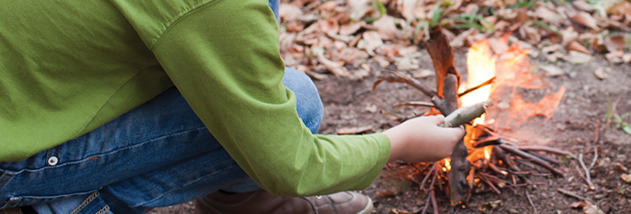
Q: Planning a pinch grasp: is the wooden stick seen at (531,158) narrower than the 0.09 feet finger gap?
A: yes
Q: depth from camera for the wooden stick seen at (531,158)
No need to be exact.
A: Its depth is about 5 feet.
